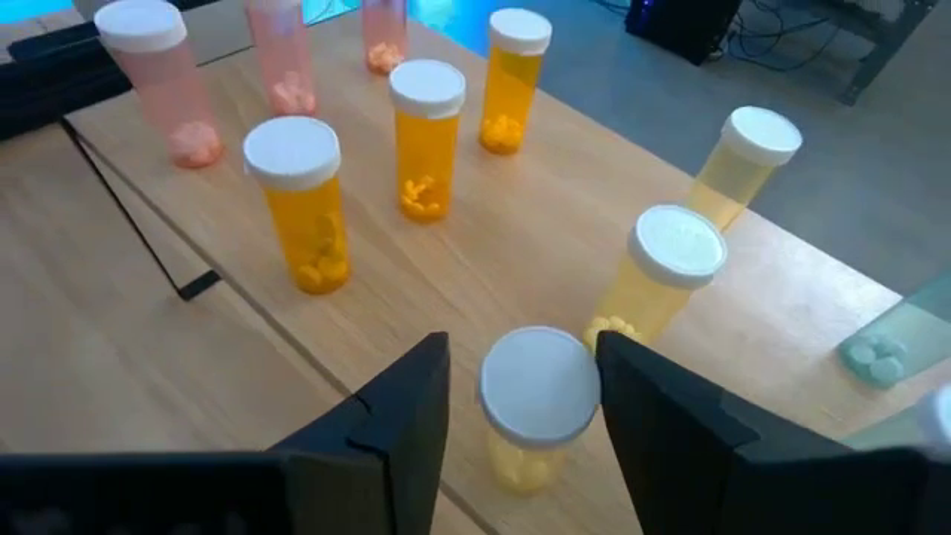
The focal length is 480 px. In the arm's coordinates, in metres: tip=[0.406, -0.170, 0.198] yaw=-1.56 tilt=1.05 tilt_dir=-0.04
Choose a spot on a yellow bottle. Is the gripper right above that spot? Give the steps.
Yellow bottle: at (537, 404)
Where the gripper would land: (531, 349)
Offset right in the picture ≈ 0.001 m
Offset up in the picture ≈ -0.013 m
Picture right, in the arm's axes = (cos(yaw), sin(yaw)) = (cos(-1.56), sin(-1.56)) = (0.011, -1.000)
Picture up, in the arm's axes = (-sin(yaw), cos(yaw)) = (1.000, 0.011)
Move = offset right × picture right + offset up × picture up = 0.001 × (0.011, -1.000) + (-0.013) × (1.000, 0.011) = (-0.013, -0.001) m
New position = tip + move = (0.406, -0.170) + (-0.013, -0.001) = (0.393, -0.171) m
Distance to move = √((-0.013)² + (-0.001)²) = 0.013 m
Lined up (within 0.02 m)? 0.013 < 0.02, so yes
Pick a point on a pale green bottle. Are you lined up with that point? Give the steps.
Pale green bottle: at (890, 345)
Where the gripper would land: (531, 349)
Offset right in the picture ≈ 0.147 m
Offset up in the picture ≈ 0.037 m
Picture right, in the arm's axes = (cos(yaw), sin(yaw)) = (cos(-1.56), sin(-1.56)) = (0.011, -1.000)
Picture up, in the arm's axes = (-sin(yaw), cos(yaw)) = (1.000, 0.011)
Move = offset right × picture right + offset up × picture up = 0.147 × (0.011, -1.000) + 0.037 × (1.000, 0.011) = (0.039, -0.147) m
New position = tip + move = (0.406, -0.170) + (0.039, -0.147) = (0.445, -0.317) m
Distance to move = √(0.039² + (-0.147)²) = 0.152 m
Lined up (within 0.02 m)? 0.152 ≥ 0.02, so no
